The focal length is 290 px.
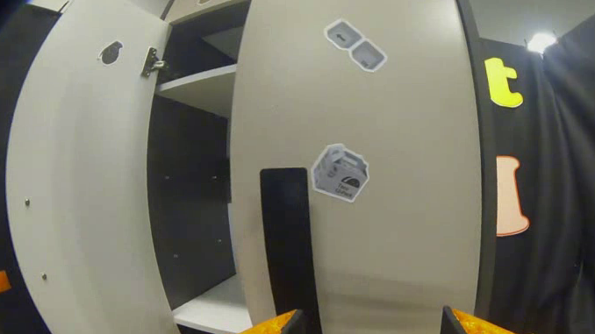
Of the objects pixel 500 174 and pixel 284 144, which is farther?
pixel 500 174

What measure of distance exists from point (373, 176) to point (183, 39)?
0.517 m

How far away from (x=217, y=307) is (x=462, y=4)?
71.1cm

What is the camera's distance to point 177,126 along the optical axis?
548 mm

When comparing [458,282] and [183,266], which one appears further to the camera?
[183,266]

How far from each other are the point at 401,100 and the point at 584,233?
909 millimetres

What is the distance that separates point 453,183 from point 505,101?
0.874 m

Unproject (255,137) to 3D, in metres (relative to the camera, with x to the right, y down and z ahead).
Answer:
(-0.042, -0.034, 0.276)

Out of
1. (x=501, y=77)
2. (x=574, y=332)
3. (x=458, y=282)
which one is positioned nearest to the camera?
(x=458, y=282)

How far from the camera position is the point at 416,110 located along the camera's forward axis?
0.244 metres

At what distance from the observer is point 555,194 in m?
0.640

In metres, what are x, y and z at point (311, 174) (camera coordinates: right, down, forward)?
(0.013, 0.008, 0.256)

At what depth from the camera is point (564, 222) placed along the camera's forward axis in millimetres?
584

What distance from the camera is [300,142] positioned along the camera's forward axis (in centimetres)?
26.3

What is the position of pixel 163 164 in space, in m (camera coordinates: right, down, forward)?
(-0.268, -0.013, 0.510)

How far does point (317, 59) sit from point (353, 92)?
0.058 m

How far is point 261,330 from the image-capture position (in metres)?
0.119

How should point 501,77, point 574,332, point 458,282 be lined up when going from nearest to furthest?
point 458,282 < point 574,332 < point 501,77

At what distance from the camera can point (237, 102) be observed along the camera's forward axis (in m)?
0.287

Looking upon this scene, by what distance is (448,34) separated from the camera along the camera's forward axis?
24.6 cm

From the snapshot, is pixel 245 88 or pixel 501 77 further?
pixel 501 77

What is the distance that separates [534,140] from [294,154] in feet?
3.186

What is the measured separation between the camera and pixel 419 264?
235 millimetres
